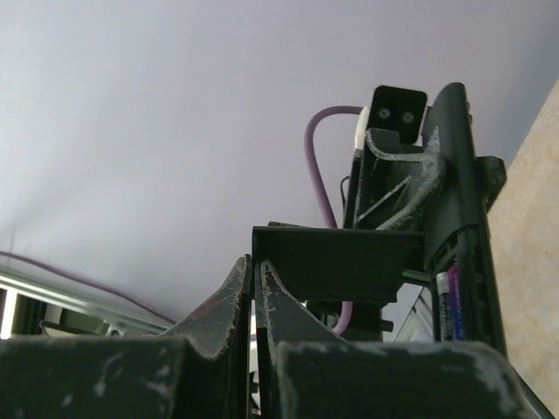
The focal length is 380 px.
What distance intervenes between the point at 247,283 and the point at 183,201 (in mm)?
643

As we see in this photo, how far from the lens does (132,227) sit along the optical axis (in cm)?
74.6

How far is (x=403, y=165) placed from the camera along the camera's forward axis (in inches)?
7.97

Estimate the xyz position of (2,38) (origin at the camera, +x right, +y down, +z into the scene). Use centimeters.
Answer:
(-49.1, -30.2, 64.4)

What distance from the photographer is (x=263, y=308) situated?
0.093 meters

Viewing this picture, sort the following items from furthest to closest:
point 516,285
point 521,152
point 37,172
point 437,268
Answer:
1. point 37,172
2. point 521,152
3. point 516,285
4. point 437,268

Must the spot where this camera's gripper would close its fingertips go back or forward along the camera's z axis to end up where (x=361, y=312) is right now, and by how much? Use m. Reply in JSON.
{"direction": "forward", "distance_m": 0.181}

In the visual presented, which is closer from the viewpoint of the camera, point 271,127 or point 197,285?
point 271,127

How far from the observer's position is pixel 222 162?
70.7 cm

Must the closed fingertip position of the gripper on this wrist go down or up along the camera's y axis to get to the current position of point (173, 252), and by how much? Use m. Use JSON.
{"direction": "down", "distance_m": 0.067}

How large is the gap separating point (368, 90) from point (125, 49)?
16.97 inches

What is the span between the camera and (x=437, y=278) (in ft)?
0.497

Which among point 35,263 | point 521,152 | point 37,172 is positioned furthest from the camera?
point 35,263

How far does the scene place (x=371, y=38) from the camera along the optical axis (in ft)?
2.113

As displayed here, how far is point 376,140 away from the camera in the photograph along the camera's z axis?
0.820ft

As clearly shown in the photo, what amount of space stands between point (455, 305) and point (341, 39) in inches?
23.87

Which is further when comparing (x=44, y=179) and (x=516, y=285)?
(x=44, y=179)

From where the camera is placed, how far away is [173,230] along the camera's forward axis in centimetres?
74.8

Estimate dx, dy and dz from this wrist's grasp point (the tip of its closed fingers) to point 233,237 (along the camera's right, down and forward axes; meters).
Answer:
(-0.082, 0.035, 0.603)

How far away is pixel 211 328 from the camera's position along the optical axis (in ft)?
0.260

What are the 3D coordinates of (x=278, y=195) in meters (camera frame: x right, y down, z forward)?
(-0.004, -0.027, 0.726)

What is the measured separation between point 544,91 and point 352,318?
599mm

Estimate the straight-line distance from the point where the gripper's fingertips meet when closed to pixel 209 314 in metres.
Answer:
0.061

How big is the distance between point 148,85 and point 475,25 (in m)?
0.569

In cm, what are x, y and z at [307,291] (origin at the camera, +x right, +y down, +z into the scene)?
(1.1, 3.3, 15.4)

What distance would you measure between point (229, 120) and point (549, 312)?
22.01 inches

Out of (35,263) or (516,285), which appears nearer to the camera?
(516,285)
